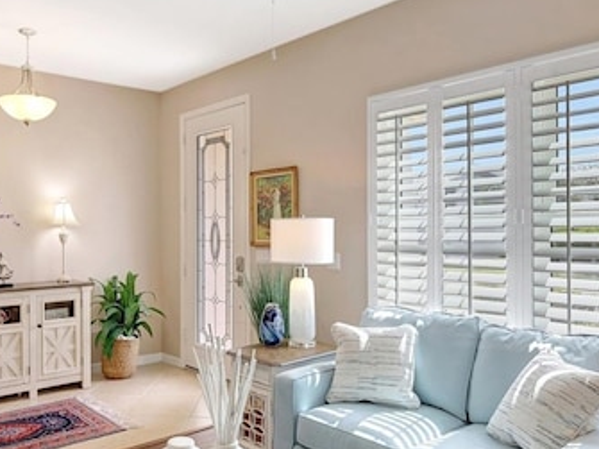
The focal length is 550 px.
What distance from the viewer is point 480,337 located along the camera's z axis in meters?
2.83

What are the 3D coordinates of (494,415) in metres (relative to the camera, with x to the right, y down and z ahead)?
(0.81, 0.82, 2.47)

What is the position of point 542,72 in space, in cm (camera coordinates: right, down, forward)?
(117, -74, 291)

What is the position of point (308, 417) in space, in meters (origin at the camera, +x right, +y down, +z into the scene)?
(0.03, 0.92, 2.65)

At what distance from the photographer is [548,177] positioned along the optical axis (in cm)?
288

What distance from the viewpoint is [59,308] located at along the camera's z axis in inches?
175

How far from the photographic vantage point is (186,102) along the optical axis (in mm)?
5222

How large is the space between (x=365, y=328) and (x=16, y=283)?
308 cm

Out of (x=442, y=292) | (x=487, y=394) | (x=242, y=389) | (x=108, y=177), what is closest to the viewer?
(x=242, y=389)

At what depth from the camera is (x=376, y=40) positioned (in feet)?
11.9

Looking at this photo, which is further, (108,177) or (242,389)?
(108,177)

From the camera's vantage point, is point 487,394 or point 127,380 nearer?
point 487,394

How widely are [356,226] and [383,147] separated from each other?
1.75 feet

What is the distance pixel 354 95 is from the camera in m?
3.74

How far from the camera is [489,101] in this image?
3.11 metres

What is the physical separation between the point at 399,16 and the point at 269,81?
3.99 ft

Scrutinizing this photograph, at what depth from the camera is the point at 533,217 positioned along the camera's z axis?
9.58 feet

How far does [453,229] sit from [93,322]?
3.40 m

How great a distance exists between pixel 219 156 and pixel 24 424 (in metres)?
2.65

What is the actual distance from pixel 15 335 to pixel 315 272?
241 cm

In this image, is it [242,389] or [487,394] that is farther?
[487,394]

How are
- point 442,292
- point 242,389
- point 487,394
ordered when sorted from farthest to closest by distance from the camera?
point 442,292, point 487,394, point 242,389

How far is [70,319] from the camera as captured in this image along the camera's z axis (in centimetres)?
446
